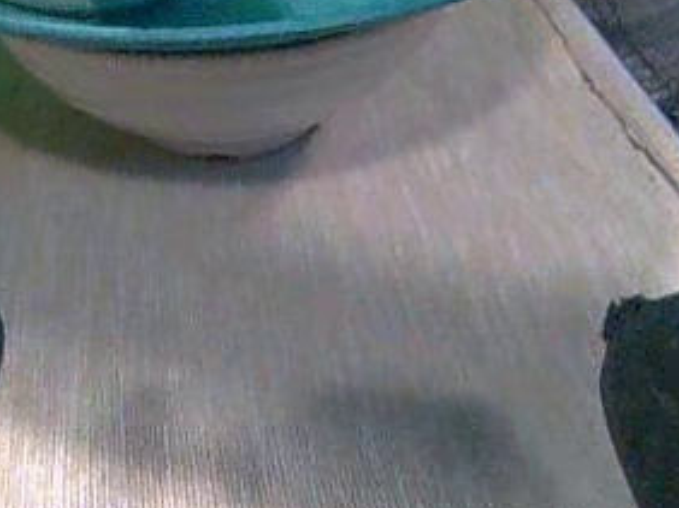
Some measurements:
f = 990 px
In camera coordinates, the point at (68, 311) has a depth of 24.5 cm.
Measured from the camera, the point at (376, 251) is 26.3 cm away.
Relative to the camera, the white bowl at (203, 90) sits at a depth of 22.7 cm.
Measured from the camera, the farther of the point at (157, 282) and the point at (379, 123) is the point at (379, 123).
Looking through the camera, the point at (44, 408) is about 22.2 cm away.
